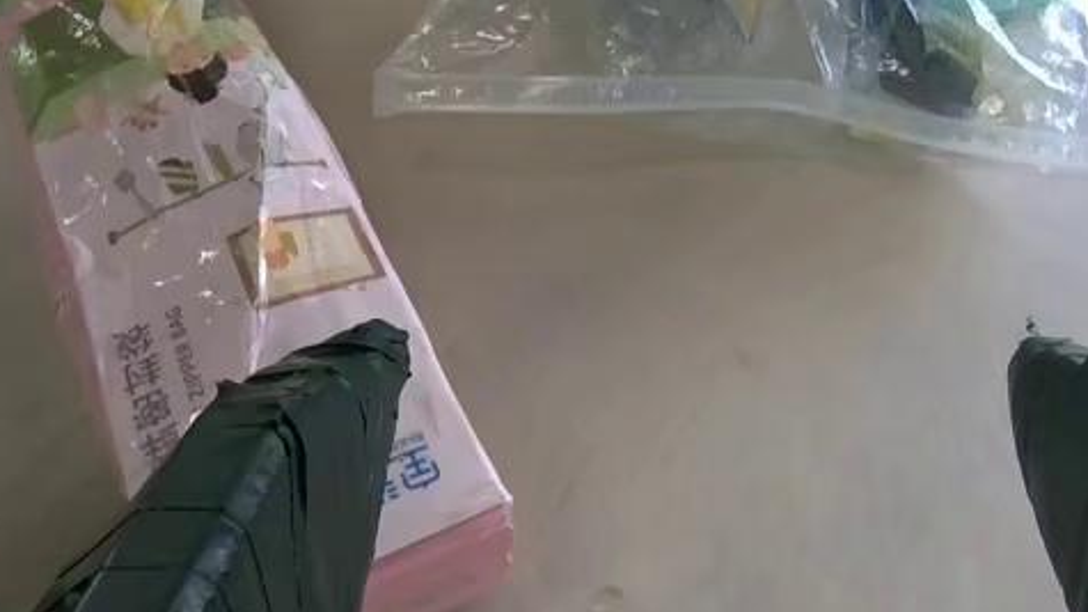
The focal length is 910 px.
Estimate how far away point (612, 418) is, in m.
0.211
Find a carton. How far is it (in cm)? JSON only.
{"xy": [191, 131], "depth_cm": 19.3}
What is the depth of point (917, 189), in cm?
26.1
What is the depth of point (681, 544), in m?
0.195
